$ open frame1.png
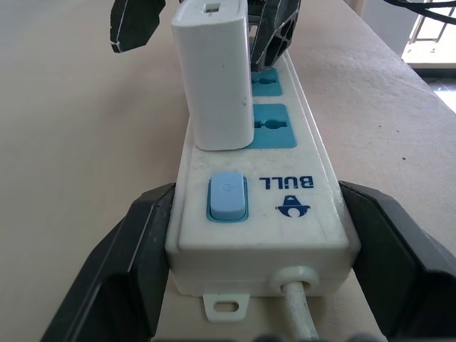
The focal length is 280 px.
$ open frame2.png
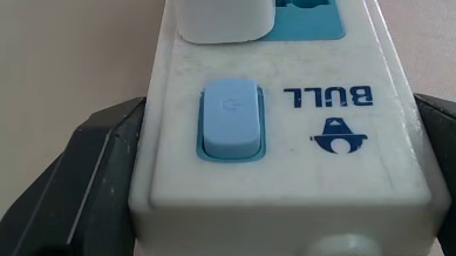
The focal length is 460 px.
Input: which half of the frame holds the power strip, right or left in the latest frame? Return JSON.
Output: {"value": "right"}
